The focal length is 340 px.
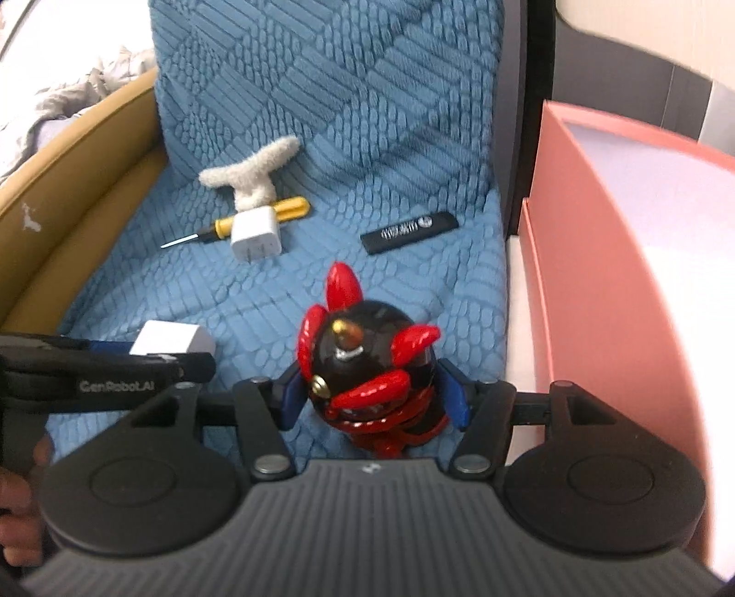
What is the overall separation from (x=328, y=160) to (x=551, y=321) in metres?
0.233

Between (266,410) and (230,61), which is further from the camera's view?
(230,61)

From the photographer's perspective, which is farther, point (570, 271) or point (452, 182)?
point (452, 182)

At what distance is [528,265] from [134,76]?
0.864m

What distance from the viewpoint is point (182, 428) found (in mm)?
64

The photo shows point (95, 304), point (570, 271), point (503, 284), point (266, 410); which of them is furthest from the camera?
point (95, 304)

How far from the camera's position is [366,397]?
0.100 m

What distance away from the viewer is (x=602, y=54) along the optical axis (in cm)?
16.6

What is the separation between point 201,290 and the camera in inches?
10.16

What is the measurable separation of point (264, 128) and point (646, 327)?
0.334 m

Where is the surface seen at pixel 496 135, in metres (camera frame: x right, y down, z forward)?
(0.100, -0.121, 0.249)

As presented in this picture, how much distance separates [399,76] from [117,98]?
11.99 inches

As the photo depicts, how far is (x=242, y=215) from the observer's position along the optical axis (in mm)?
290

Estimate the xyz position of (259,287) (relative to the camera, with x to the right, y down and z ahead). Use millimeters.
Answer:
(-91, 5, 257)

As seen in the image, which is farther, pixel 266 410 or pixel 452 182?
pixel 452 182

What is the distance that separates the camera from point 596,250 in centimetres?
11.8

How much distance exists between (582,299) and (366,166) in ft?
0.734

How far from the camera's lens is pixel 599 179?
0.115 m

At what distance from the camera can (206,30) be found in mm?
229

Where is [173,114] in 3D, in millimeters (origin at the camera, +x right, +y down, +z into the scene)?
(-217, -181, 288)

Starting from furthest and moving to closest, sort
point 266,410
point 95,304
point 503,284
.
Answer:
1. point 95,304
2. point 503,284
3. point 266,410

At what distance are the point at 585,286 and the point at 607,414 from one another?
0.073 meters

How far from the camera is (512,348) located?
20.1 centimetres
